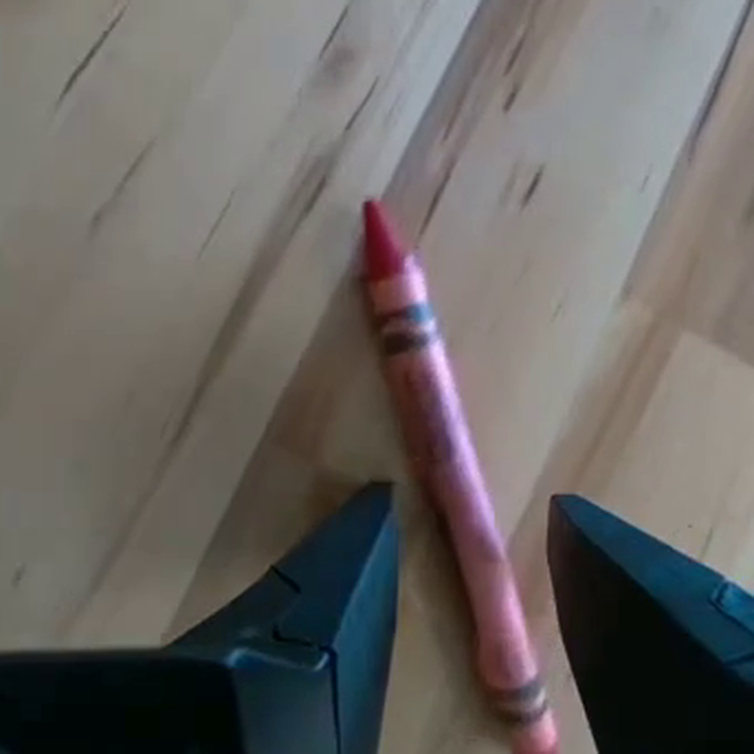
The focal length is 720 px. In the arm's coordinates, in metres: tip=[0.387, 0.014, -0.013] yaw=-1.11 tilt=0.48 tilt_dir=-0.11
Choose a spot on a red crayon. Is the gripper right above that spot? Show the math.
Red crayon: pixel (414, 350)
Spot straight below the gripper: (489, 519)
Offset right in the picture ≈ -0.013 m
Offset up in the picture ≈ 0.025 m
Picture right, in the arm's axes = (cos(yaw), sin(yaw)) = (cos(-1.11), sin(-1.11)) = (0.445, -0.896)
Picture up, in the arm's axes = (-sin(yaw), cos(yaw)) = (0.896, 0.445)
Move = offset right · picture right + offset up · picture up = -0.013 · (0.445, -0.896) + 0.025 · (0.896, 0.445) = (0.017, 0.023) m
Target = tip + move = (0.387, 0.014) + (0.017, 0.023) = (0.404, 0.037) m
Distance to move = √(0.017² + 0.023²) = 0.029 m
Lined up (within 0.02 m)? 0.029 ≥ 0.02, so no
